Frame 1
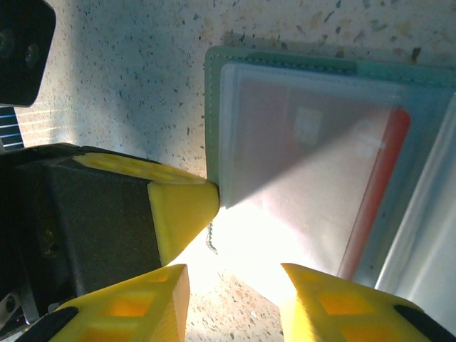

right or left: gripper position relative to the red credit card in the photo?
left
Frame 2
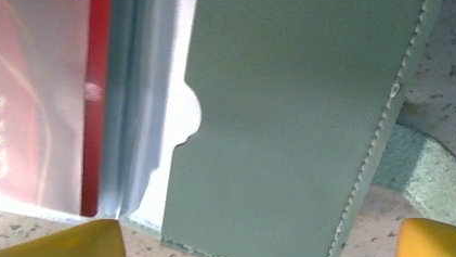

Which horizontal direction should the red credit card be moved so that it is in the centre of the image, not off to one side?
right
